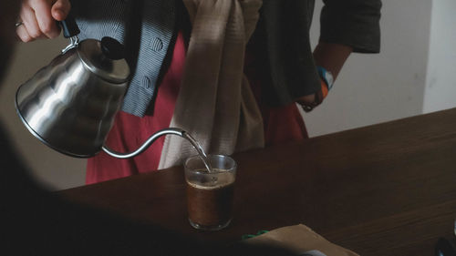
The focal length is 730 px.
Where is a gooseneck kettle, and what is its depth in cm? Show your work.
Location: (79, 97)
Endpoints: (65, 153), (92, 40)
Size in the image = sqrt((92 - 65)**2 + (153 - 40)**2) = 116 px
Actual size ~ 14.5 cm
Distance = focal length * actual size / size in the image = 730 * 14.5 / 116 = 91.2 cm
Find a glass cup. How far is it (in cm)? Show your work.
Location: (210, 191)
Endpoints: (209, 230), (212, 155)
Size in the image = sqrt((212 - 209)**2 + (230 - 155)**2) = 75 px
Actual size ~ 9.4 cm
Distance = focal length * actual size / size in the image = 730 * 9.4 / 75 = 91.5 cm
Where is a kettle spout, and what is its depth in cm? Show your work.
Location: (145, 143)
Endpoints: (109, 155), (182, 129)
Size in the image = sqrt((182 - 109)**2 + (155 - 129)**2) = 77 px
Actual size ~ 9.8 cm
Distance = focal length * actual size / size in the image = 730 * 9.8 / 77 = 92.9 cm
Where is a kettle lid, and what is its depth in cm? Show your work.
Location: (105, 59)
Endpoints: (80, 42), (129, 76)
Size in the image = sqrt((129 - 80)**2 + (76 - 42)**2) = 60 px
Actual size ~ 7.4 cm
Distance = focal length * actual size / size in the image = 730 * 7.4 / 60 = 90.0 cm
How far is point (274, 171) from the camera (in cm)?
106.4
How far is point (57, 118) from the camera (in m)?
0.898
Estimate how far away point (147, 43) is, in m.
1.108
